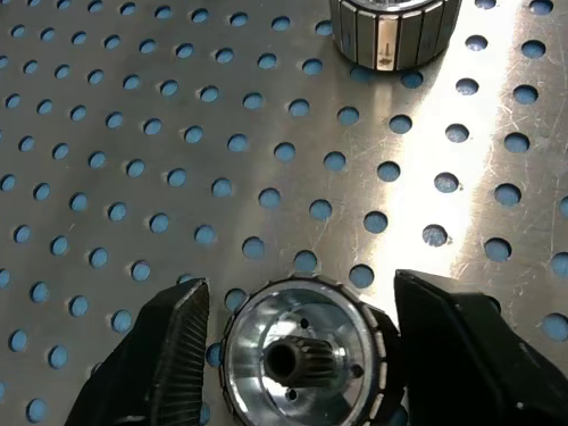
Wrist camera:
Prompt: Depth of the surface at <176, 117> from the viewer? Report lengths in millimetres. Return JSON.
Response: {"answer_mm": 160}

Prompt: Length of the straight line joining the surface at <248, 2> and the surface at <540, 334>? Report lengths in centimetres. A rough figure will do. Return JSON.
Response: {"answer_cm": 15}

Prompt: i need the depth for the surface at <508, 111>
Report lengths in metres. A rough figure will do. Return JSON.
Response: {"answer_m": 0.14}

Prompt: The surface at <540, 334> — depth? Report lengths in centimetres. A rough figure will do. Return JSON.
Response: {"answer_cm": 11}

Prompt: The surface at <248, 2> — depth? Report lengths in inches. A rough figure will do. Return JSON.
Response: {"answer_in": 7}

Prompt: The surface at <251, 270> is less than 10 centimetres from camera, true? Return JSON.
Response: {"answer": false}

